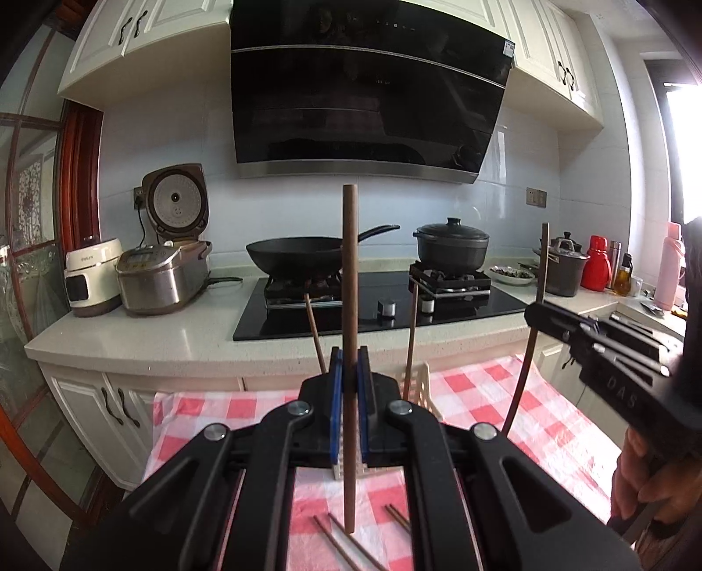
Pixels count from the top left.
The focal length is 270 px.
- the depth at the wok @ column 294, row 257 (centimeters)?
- About 60.7 cm
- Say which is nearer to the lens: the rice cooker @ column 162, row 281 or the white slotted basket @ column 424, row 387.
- The white slotted basket
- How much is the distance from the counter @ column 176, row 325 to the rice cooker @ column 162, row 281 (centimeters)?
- About 12.7 cm
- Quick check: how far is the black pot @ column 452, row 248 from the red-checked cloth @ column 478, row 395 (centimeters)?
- About 40.8 cm
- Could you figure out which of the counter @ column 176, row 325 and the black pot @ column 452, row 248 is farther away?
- The black pot
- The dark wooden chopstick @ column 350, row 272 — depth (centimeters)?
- About 11.0 cm
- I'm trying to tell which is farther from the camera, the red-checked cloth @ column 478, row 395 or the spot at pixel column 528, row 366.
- The red-checked cloth @ column 478, row 395
